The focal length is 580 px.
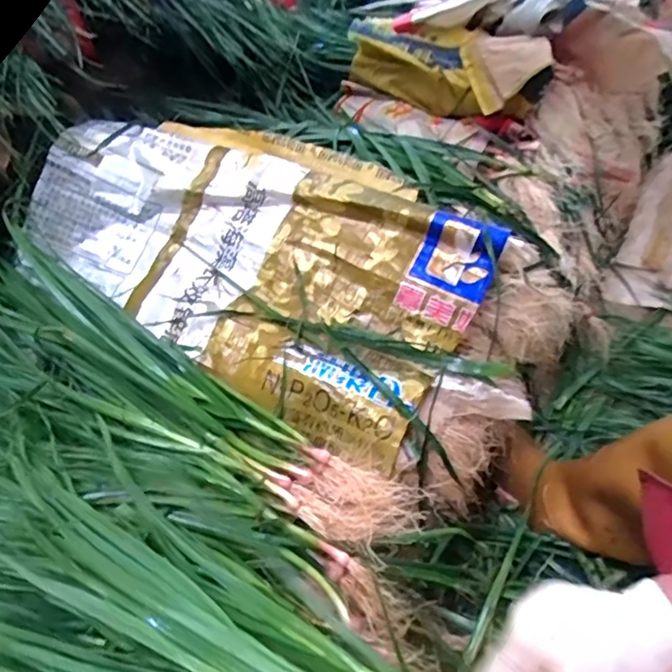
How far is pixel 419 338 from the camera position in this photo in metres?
0.72

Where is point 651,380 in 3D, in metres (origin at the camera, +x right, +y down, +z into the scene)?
(0.487, 0.068, 0.901)

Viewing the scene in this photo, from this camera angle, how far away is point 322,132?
33.52 inches

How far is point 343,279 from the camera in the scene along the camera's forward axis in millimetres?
739

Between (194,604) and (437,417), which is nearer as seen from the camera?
(194,604)

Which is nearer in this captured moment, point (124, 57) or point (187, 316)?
point (187, 316)

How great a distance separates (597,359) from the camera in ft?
3.17

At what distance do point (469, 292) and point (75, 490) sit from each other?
1.612ft

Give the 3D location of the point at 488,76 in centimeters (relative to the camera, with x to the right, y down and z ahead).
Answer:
(23.5, -39.8, 89.5)

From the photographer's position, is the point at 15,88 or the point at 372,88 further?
the point at 372,88

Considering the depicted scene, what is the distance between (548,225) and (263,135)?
1.467 feet

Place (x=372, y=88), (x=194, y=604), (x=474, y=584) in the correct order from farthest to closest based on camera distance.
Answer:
(x=372, y=88) > (x=474, y=584) > (x=194, y=604)

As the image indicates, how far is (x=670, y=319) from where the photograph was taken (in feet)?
3.43

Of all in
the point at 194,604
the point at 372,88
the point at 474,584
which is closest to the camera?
the point at 194,604

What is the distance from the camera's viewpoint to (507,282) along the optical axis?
759 millimetres

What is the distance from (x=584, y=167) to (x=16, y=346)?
2.810ft

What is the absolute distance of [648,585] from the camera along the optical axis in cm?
36.0

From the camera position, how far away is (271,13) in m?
1.14

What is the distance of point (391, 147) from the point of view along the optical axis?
86.5cm

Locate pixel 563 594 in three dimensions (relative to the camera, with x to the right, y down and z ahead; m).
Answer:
(0.151, 0.171, 0.387)

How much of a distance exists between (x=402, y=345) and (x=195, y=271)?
290mm

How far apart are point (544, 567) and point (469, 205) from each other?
0.47m

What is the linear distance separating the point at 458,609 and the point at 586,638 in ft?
1.22
